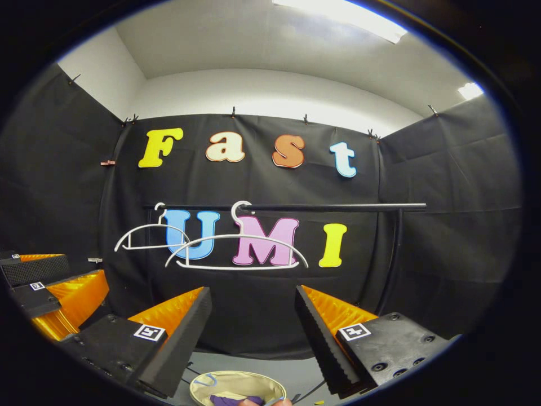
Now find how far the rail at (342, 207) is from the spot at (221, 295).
Around 846 millimetres, point to point.
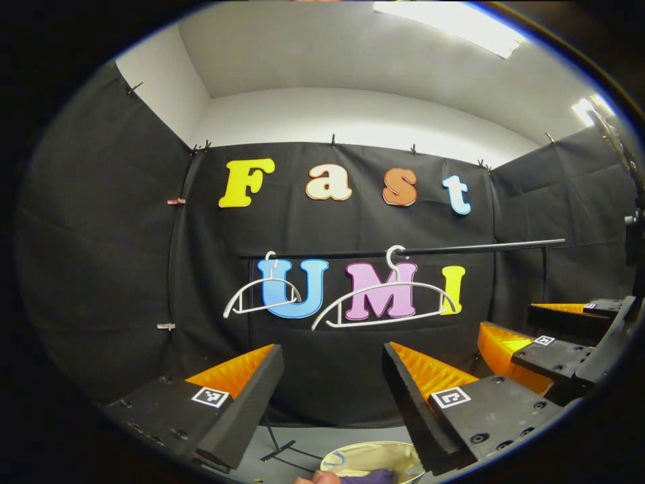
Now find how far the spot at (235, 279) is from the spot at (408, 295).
Around 806 millimetres, point to point.
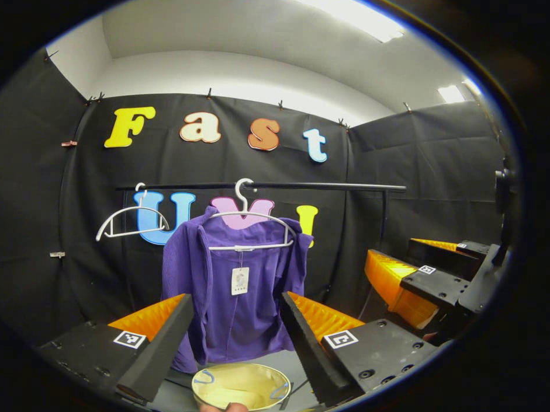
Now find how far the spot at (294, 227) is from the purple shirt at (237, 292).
Around 267 millimetres, point to point.
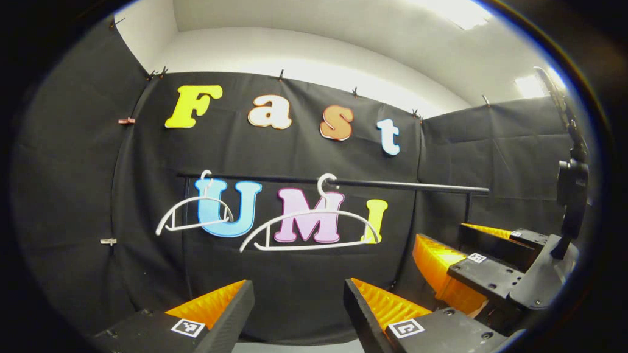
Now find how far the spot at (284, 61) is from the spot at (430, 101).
Around 1466 millimetres, point to point.
